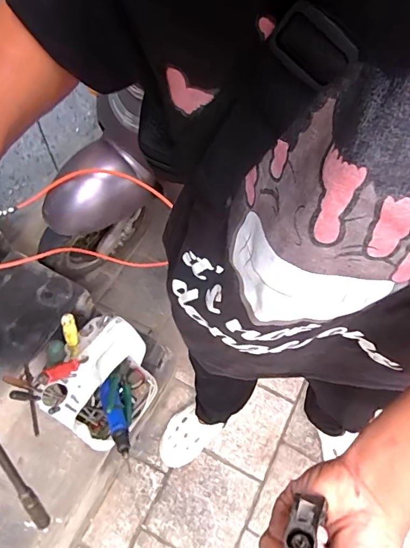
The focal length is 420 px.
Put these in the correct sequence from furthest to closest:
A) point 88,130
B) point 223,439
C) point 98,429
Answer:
1. point 88,130
2. point 223,439
3. point 98,429

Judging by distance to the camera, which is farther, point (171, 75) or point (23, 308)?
point (23, 308)

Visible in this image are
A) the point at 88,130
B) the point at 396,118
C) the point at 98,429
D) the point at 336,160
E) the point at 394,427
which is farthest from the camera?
the point at 88,130

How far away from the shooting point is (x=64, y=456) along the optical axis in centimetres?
105.8

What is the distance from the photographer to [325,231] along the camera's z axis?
0.786 ft

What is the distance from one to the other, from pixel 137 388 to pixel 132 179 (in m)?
0.557

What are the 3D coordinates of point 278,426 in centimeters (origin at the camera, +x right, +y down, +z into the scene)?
(21.9, 45.5, 126.7)

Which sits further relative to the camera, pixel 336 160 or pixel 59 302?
pixel 59 302

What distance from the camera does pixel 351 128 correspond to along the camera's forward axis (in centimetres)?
20.1

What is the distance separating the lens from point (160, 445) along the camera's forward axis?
1206 millimetres

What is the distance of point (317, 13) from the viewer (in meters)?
0.179

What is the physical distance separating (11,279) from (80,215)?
0.249 m

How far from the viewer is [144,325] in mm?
1409

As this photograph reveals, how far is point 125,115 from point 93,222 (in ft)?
1.018

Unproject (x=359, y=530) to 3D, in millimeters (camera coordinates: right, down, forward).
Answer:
(118, 196, 324)

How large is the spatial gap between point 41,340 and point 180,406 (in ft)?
1.500

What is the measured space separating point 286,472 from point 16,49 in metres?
1.187

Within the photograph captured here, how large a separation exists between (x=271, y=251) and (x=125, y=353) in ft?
2.236

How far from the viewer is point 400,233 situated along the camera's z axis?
223mm

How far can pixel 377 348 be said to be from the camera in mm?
399

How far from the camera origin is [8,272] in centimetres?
112.3

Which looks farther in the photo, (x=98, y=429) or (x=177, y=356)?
(x=177, y=356)

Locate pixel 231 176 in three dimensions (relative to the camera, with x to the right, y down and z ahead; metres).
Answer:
(0.018, -0.066, 0.285)
